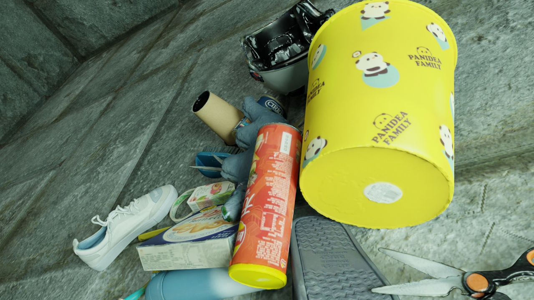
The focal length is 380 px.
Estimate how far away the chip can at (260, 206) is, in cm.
51.1
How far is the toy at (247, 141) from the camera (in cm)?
67.0
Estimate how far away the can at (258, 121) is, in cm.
83.4
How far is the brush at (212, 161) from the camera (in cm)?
82.9
